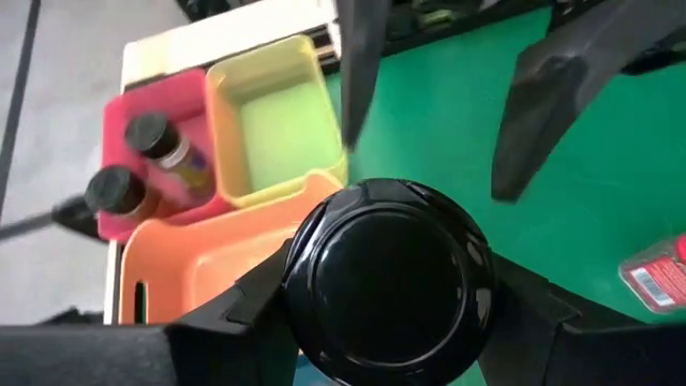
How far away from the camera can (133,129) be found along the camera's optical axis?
12.94 inches

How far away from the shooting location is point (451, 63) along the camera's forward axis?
1.418 feet

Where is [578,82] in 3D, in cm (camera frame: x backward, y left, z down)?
(-11.4, -7.7, -3.8)

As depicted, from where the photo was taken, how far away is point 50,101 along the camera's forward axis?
71.24 inches

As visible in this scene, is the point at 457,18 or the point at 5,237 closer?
the point at 457,18

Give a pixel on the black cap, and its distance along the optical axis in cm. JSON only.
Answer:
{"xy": [311, 267], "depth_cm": 7.1}

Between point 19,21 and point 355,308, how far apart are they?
10.343ft

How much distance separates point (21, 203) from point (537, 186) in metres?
2.047

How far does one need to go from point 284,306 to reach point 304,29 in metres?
0.482

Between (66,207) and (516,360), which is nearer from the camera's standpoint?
(516,360)

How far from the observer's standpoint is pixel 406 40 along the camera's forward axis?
442 millimetres

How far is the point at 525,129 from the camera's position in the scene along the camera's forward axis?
122 mm

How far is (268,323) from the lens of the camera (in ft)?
0.210

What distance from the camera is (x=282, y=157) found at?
1.354 feet

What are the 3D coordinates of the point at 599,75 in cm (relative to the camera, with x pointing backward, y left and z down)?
(-11.4, -8.4, -4.0)

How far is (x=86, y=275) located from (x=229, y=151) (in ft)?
4.405

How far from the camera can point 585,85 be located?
114 mm

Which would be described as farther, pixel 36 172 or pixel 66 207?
pixel 36 172

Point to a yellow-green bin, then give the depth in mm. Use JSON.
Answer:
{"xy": [268, 118], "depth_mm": 439}
